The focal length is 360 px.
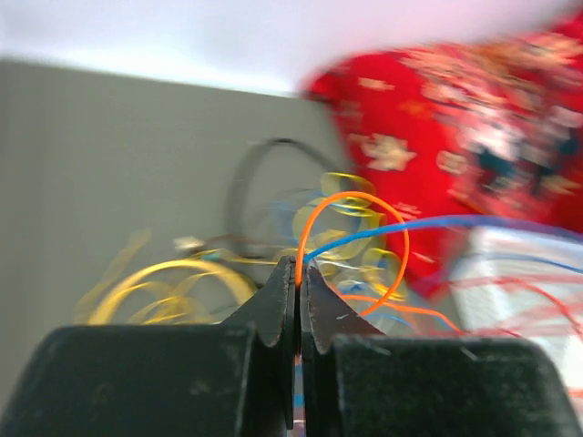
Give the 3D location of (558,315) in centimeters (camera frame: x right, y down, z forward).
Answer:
(46.0, 16.9, 61.6)

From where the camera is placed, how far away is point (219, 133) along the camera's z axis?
55.1 cm

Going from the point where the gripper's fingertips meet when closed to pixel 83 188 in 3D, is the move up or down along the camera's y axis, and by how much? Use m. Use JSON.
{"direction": "up", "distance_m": 0.055}

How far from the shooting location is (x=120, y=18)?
498mm

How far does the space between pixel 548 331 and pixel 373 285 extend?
336 millimetres

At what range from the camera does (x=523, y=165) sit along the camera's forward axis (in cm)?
61.2

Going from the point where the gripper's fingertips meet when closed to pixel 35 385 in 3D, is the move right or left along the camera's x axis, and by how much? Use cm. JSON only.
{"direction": "left", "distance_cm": 2.4}

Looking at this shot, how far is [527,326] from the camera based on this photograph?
57.8cm

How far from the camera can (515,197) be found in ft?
2.107

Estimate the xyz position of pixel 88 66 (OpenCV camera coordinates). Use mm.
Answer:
(-306, -225, 520)

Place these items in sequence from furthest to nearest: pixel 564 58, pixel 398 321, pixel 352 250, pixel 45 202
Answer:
pixel 564 58
pixel 352 250
pixel 398 321
pixel 45 202

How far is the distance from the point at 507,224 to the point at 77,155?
2.274 ft

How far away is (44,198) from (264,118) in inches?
13.63

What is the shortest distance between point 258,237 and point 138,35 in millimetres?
353

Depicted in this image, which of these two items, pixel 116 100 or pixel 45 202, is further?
pixel 116 100

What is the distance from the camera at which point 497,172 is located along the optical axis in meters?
0.581

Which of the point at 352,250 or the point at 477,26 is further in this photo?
the point at 477,26

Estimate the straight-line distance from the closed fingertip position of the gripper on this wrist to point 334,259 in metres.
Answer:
0.360

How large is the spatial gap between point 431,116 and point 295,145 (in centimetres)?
22.1

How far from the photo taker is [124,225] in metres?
0.415

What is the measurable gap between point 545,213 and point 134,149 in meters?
0.721

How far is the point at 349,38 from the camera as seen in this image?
0.633 m

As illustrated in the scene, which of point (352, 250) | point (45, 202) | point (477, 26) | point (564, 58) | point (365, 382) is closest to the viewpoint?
point (365, 382)

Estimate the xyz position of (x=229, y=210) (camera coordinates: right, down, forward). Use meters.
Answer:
(-0.091, -0.011, 0.482)

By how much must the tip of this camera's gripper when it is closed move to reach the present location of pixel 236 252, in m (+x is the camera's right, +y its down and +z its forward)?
(-0.076, 0.023, 0.301)

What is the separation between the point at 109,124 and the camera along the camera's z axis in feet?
1.581

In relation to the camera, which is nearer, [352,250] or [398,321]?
[398,321]
